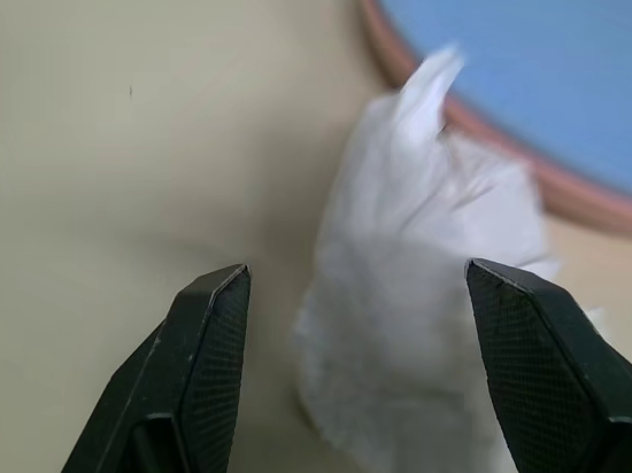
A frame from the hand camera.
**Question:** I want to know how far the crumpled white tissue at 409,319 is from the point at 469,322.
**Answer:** 1.3 cm

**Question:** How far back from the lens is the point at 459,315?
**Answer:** 9.8 cm

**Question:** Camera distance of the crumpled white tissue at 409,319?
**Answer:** 9.8 cm

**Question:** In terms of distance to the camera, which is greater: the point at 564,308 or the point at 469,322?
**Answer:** The point at 469,322

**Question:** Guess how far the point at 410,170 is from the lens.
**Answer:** 10.4 cm

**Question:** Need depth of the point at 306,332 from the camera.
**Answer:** 10.3 cm

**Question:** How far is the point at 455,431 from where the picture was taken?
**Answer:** 9.2 cm

